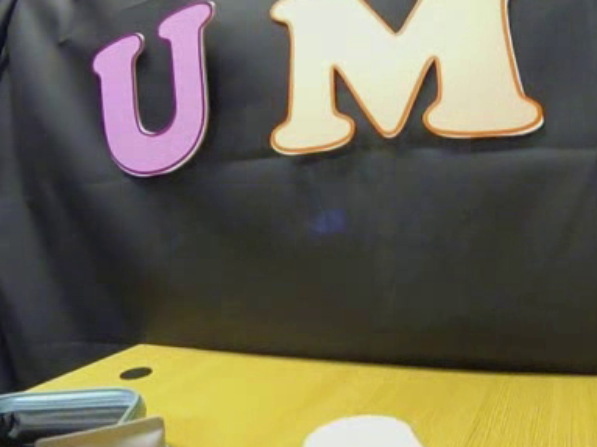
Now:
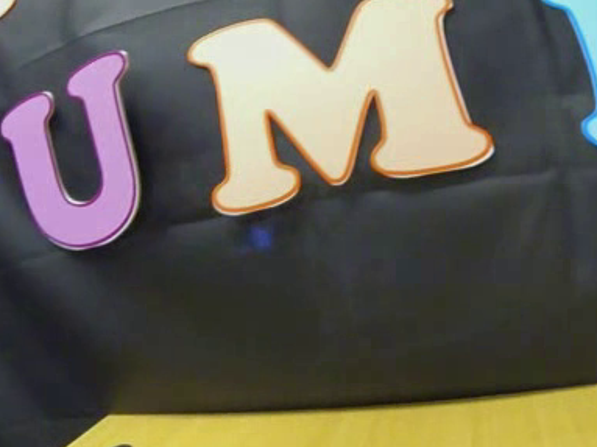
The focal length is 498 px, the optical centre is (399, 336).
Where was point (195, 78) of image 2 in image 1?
[273, 32]
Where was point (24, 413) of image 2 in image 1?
[60, 332]
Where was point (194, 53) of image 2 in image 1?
[275, 11]
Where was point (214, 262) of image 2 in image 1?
[264, 200]
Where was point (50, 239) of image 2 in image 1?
[118, 164]
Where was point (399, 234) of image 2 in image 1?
[442, 191]
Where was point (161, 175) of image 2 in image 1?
[228, 116]
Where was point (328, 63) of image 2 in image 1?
[395, 28]
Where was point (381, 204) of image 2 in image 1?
[428, 161]
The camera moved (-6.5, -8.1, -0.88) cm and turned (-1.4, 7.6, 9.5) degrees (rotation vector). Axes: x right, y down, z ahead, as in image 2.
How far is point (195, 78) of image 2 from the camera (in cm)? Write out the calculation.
In image 1: (273, 32)
Lens distortion: too large to triangulate
Estimated depth ~ 58.3 cm
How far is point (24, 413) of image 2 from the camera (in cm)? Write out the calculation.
In image 1: (60, 332)
Lens distortion: too large to triangulate
Estimated depth ~ 82.0 cm
